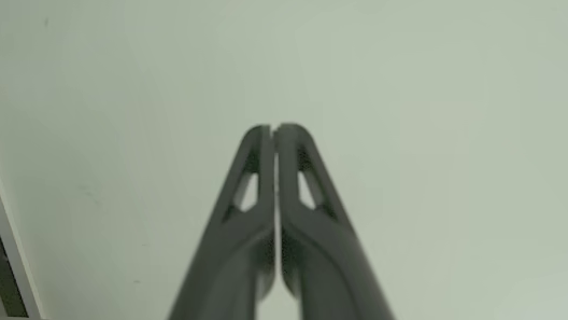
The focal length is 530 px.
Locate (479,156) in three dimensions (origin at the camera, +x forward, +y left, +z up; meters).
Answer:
(0.763, -0.279, 0.006)

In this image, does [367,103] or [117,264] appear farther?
[117,264]

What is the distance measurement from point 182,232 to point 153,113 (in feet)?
0.72

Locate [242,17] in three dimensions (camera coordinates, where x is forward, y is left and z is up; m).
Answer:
(0.643, 0.051, 0.178)

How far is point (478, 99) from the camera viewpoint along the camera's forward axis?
0.71 m

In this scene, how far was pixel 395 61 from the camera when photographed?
26.71 inches

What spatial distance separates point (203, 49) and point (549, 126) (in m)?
0.48

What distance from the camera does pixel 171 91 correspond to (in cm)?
70.5

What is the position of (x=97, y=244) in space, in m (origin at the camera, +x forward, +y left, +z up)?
(0.871, 0.307, -0.137)

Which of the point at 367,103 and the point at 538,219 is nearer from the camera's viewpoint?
the point at 367,103

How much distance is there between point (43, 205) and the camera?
82.5cm

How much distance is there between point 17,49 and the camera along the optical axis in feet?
2.19

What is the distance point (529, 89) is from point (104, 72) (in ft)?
1.86

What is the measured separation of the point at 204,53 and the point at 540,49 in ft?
1.41

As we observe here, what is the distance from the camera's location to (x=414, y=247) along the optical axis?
0.87 meters

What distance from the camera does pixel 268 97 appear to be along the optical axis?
71.1 cm

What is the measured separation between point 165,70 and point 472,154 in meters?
0.45

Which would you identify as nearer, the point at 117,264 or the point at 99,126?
the point at 99,126

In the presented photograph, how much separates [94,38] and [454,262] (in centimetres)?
65.5

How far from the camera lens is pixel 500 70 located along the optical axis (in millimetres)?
684

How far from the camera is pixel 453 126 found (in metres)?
0.73
